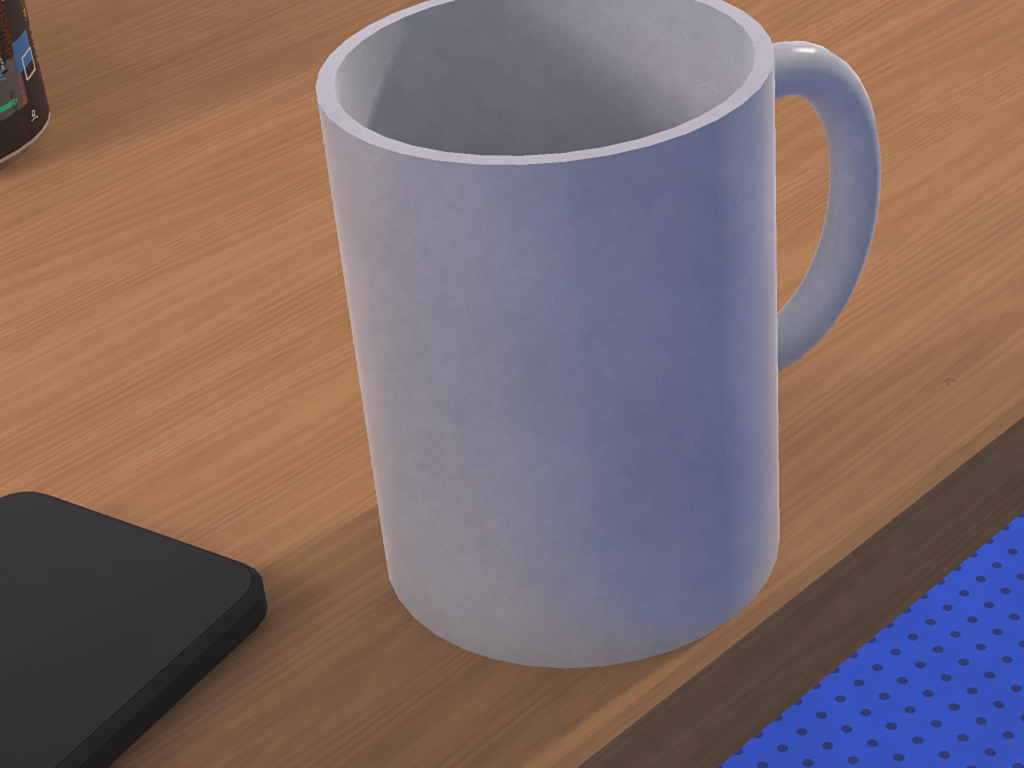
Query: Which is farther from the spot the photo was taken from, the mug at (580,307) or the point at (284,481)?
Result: point at (284,481)
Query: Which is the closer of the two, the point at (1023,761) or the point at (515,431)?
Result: point at (515,431)
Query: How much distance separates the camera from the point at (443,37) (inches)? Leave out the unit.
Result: 13.7
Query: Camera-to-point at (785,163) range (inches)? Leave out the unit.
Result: 19.6
